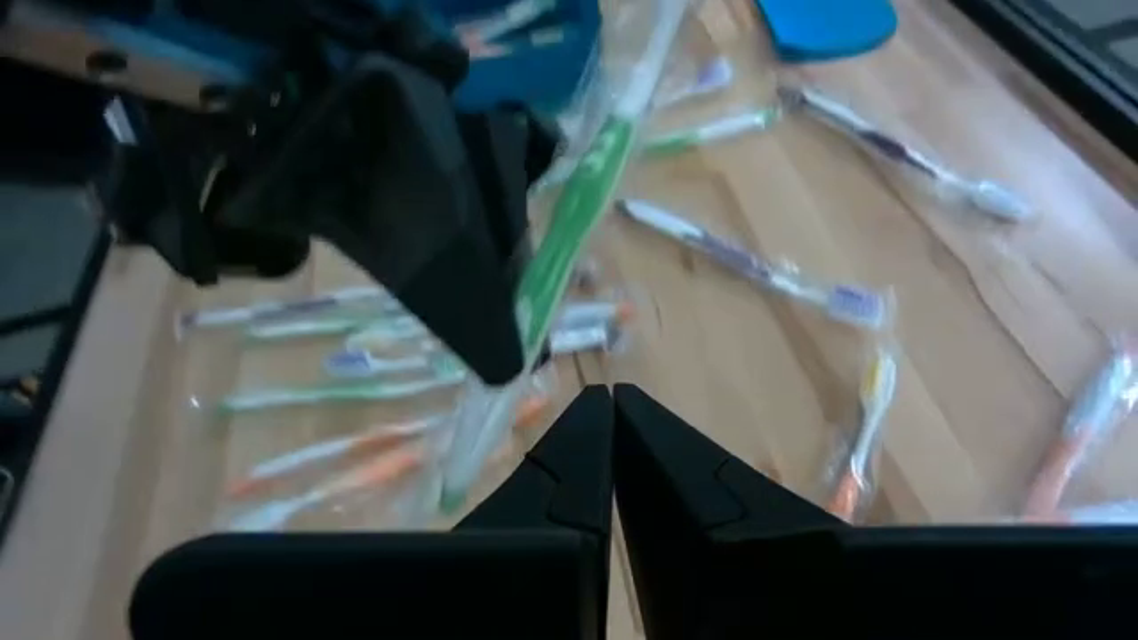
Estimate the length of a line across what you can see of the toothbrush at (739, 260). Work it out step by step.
Real size: about 17.2 cm
Opposite edges: (627, 216), (887, 318)
Size in the image = sqrt((887 - 627)^2 + (318 - 216)^2) = 279 px
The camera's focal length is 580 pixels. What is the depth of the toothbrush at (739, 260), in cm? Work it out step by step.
Distance = focal length * real size / size in the image = 580 * 17.2 / 279 = 35.8 cm
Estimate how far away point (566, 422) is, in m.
0.088
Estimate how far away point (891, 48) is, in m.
0.446
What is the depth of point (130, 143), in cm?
16.6
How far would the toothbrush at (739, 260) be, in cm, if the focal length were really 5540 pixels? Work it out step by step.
Distance = focal length * real size / size in the image = 5540 * 17.2 / 279 = 341.5 cm
